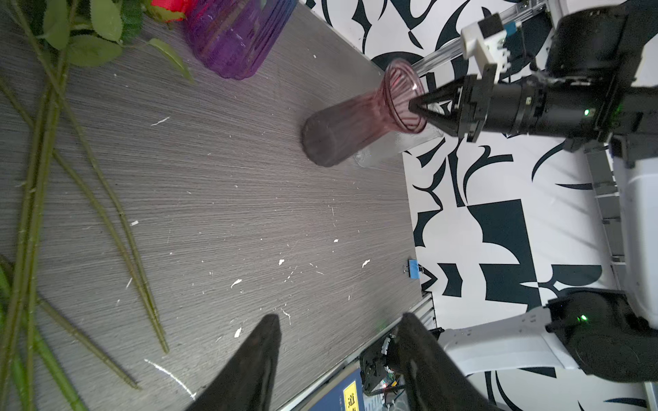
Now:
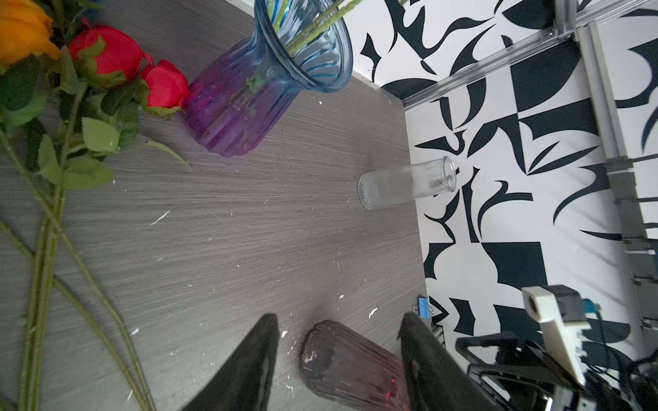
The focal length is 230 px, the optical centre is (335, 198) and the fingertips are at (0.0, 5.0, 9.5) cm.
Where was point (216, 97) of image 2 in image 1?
[218, 4]
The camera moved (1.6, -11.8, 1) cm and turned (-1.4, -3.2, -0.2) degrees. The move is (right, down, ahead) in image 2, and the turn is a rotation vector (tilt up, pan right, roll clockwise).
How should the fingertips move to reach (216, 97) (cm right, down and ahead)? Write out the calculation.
Match in image 1: (218, 4)
Lens distortion: small
Without the rotation = (218, 4) rotated by (1.4, 3.2, 0.2) degrees = (232, -1)
Parallax in y = -1 - 97 = -98 px
Pixels from centre = -1 - 198 = -199 px
Depth = (focal length × move down - pixels from centre × move ahead) / parallax = (230 × (-11.8) - (-199) × 1) / (-98) = (-2714 - (-199)) / (-98) = -2515 / (-98) = 25.7 cm
Right of the camera ≈ -13.5 cm
Down from the camera ≈ -10.5 cm
From the fingertips = (right, down, depth) - fingertips = (-13.5, -10.5, 25.7) - (0.0, 5.0, 9.5) = (-13.5, -15.5, 16.2) cm
Between the fingers? no
